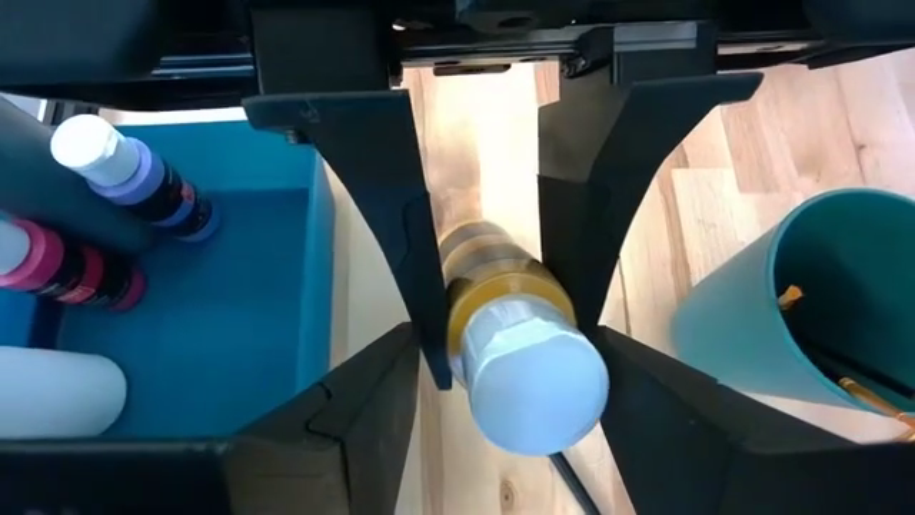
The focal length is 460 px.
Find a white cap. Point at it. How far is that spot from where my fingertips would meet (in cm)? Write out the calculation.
Where the fingertips would meet: at (504, 343), depth ≈ 11.0 cm
White cap: at (90, 148), depth ≈ 20.9 cm
Forward = object depth - fingertip depth = 20.9 - 11.0 = 9.9 cm
Right of the fingertips ≈ -18.0 cm
Down from the fingertips ≈ -7.1 cm
Straight-line distance = sqrt(forward^2 + right^2 + down^2) = sqrt(9.9^2 + (-18.0)^2 + (-7.1)^2) = 21.7 cm
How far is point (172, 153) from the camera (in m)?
0.27
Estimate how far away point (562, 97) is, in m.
0.12
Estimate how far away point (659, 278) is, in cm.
29.6
